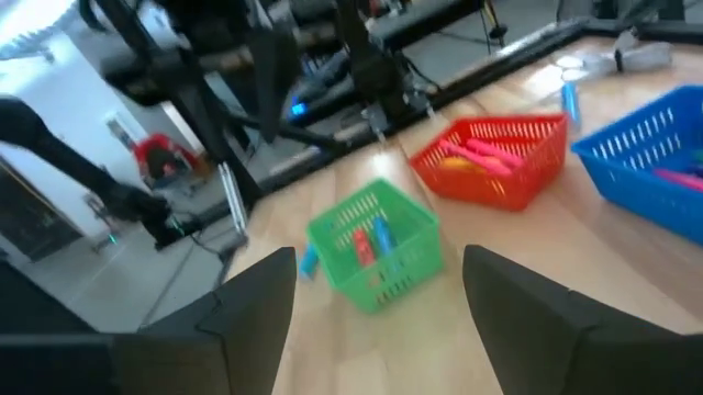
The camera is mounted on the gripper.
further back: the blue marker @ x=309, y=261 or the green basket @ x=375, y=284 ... blue marker
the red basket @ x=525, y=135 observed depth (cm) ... 41
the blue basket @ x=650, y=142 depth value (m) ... 0.31
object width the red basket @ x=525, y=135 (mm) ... 160
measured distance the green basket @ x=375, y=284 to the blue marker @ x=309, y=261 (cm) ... 16
